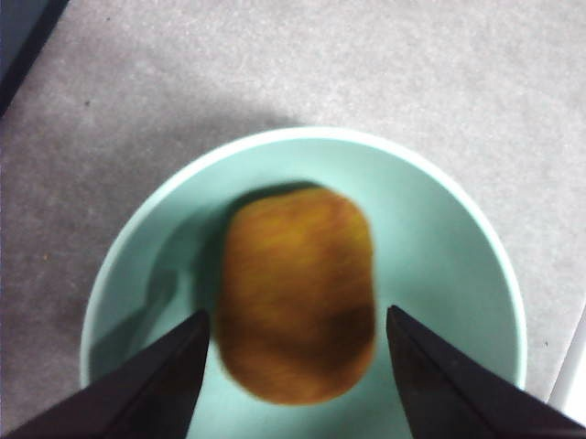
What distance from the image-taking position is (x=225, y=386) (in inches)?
6.25

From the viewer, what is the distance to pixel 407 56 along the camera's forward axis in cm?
18.1

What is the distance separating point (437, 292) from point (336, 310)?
4.1cm

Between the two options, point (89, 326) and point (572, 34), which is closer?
point (89, 326)

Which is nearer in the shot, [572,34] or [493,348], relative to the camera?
[493,348]

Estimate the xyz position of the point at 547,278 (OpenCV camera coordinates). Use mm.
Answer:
(109, 26, 184)

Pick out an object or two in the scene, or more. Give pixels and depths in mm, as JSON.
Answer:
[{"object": "golden fruit", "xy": [295, 273], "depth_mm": 120}]

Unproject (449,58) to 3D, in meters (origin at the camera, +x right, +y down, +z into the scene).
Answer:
(0.066, -0.071, 0.184)

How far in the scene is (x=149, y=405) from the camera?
0.275ft

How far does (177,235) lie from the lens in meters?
0.13

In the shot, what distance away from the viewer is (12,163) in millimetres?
156

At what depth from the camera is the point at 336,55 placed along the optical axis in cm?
17.7

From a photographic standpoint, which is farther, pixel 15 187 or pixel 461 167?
pixel 461 167

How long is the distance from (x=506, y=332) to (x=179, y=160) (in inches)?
5.08

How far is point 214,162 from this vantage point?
111mm

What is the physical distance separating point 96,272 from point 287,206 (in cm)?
8.2

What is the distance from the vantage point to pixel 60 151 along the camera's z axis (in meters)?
0.16

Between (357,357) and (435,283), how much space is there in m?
0.04
